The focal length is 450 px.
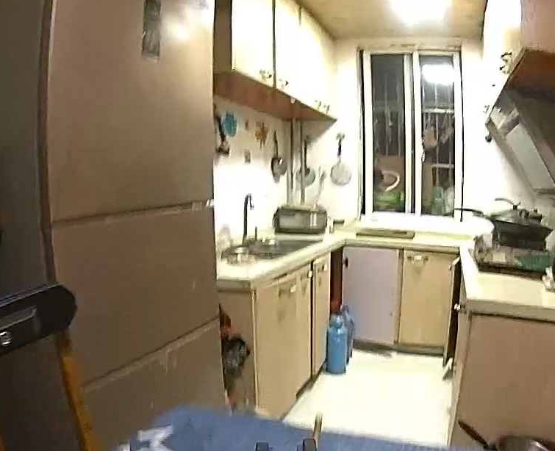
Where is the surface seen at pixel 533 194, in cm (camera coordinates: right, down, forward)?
(172.5, -30.0, 275.2)

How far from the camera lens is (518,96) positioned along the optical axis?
183.2 centimetres

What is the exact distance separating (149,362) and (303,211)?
225.3 cm

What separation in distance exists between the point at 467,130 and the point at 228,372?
2.60 metres

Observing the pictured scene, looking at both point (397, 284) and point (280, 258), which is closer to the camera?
point (280, 258)

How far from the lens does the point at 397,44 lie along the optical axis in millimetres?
3294

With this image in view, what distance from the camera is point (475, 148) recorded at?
3.18m

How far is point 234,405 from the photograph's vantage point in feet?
5.85

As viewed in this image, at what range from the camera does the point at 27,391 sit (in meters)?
0.92

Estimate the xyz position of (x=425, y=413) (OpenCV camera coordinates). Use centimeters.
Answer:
(79.1, 96.2, 213.7)

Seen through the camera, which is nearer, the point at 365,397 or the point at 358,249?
the point at 365,397

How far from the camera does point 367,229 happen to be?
3279 millimetres

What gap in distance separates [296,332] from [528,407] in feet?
3.88

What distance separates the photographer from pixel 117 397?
0.94 m

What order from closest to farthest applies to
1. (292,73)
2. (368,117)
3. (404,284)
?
(292,73) → (404,284) → (368,117)

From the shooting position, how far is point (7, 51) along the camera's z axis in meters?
0.86

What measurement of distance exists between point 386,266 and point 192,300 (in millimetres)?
1976

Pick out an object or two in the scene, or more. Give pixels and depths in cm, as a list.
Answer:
- tall fridge [129, 164]: 99.4 cm
